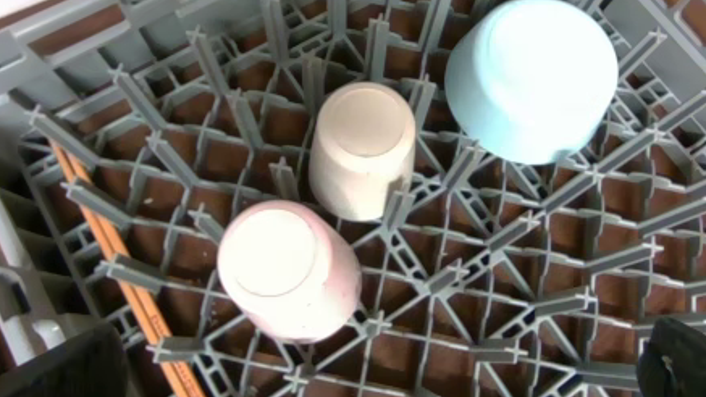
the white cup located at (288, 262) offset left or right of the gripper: left 4.3 centimeters
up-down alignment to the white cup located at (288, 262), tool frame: down 7.1 centimeters
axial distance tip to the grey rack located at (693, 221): 27.2 centimeters
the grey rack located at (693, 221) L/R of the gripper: right
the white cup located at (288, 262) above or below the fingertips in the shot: above
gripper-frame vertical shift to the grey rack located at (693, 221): down 12.2 centimeters
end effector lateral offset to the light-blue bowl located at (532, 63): right 9.9 centimeters
